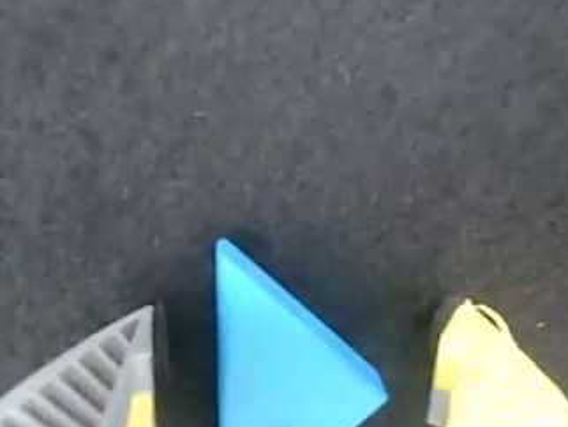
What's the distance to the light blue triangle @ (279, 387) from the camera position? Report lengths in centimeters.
The camera is 11.1 cm from the light blue triangle @ (279, 387).

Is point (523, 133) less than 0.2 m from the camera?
yes

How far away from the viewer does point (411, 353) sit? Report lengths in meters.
0.119 m.

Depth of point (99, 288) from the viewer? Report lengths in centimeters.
It's 10.8 cm away.

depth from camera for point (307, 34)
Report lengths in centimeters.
About 10.0 cm from the camera.

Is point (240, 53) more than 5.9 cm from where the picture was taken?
yes

